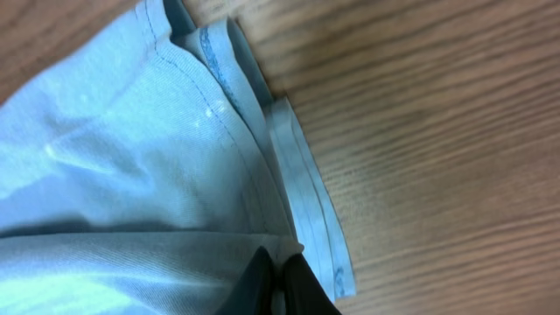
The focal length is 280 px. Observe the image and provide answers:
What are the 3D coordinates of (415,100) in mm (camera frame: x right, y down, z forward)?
(71, -29, 145)

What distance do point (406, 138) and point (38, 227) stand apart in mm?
231

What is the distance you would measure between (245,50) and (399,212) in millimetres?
132

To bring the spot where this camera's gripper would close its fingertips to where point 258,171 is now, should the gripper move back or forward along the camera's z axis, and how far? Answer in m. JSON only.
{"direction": "forward", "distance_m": 0.059}

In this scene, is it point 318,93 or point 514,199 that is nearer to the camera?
point 318,93

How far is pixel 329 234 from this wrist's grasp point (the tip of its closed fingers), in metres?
0.097

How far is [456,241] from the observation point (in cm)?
18.7

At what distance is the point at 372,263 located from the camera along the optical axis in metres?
0.197

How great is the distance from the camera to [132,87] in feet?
0.449

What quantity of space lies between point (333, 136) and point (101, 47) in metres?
0.123

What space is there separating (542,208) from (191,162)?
0.213 meters

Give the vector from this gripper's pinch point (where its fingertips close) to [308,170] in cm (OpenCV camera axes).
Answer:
(1.8, -2.7, 6.9)

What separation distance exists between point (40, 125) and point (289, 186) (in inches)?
5.42

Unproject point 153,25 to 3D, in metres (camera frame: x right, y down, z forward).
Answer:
(-0.056, -0.059, 0.127)

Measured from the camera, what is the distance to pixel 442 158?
159 mm

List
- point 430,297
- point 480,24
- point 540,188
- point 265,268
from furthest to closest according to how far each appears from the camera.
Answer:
point 430,297
point 540,188
point 480,24
point 265,268

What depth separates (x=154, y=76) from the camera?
0.133 metres

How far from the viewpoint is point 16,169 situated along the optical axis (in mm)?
161

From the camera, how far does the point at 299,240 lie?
7.12 inches

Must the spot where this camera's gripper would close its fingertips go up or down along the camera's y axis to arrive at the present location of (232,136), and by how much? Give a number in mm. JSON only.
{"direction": "up", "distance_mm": 45}

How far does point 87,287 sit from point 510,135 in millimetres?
272

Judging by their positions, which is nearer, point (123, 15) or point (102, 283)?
point (123, 15)

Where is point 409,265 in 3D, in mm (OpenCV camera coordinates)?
(92, 76, 197)

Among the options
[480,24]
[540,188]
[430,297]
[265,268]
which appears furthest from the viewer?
[430,297]

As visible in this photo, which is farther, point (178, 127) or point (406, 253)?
point (406, 253)

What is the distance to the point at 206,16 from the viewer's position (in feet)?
0.424

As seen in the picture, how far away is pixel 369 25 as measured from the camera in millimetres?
130
